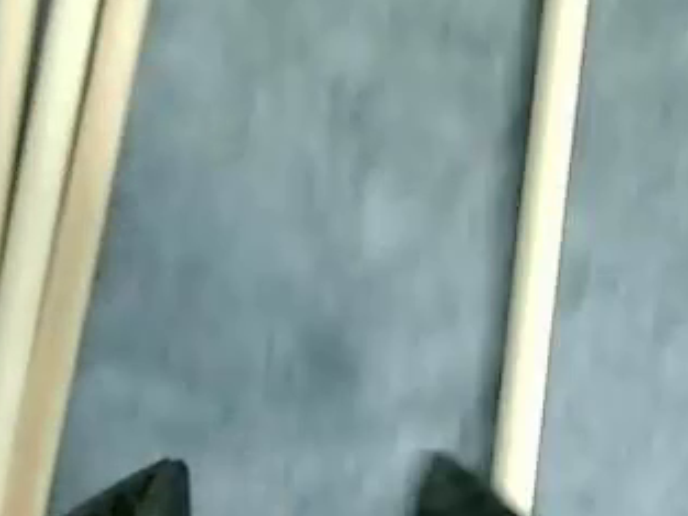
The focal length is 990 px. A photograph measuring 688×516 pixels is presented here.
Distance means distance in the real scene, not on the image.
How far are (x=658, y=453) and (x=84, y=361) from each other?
0.088m

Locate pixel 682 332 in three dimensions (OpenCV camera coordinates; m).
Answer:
(0.052, 0.012, 0.156)

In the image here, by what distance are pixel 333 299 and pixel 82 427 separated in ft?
0.139

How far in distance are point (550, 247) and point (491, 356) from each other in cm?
1.9

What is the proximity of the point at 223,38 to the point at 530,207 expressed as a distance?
5.3cm

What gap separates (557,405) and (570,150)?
0.128ft

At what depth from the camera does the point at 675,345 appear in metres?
0.156

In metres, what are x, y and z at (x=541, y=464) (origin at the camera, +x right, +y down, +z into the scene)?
(0.030, 0.031, 0.151)

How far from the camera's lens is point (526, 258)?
152 millimetres

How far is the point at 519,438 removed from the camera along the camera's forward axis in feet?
0.486

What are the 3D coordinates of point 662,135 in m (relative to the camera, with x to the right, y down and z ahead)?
(0.049, -0.019, 0.160)

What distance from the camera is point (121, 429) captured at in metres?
0.145

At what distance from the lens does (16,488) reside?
0.140 m

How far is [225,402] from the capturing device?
0.485 feet

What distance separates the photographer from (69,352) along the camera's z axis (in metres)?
0.143

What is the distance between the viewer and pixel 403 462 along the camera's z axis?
0.491 feet

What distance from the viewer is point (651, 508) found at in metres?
0.152

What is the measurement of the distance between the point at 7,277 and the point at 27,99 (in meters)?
0.027
